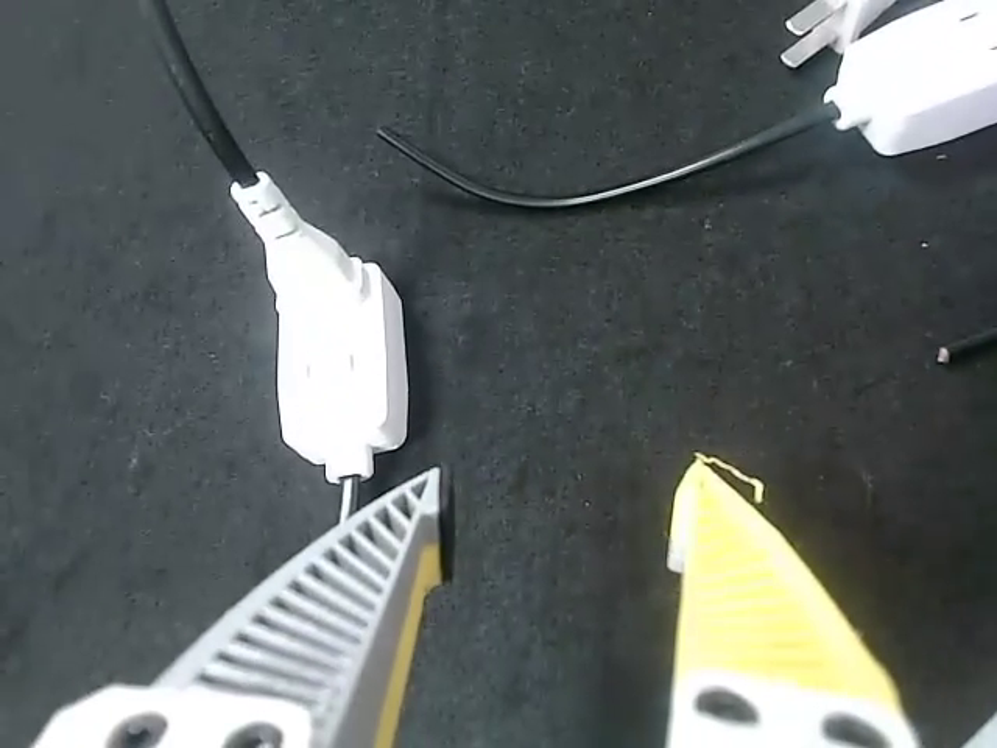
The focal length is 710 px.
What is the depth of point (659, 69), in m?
0.213
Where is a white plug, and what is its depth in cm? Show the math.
Location: (340, 334)
Edges: (310, 224), (364, 478)
Size in the image = √((364 − 310)² + (478 − 224)²) = 260 px
Physical size ≈ 6.2 cm
Distance from the camera = focal length × physical size ÷ size in the image = 710 × 6.2 ÷ 260 = 16.9 cm
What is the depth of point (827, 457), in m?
0.157
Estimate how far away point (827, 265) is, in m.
0.175
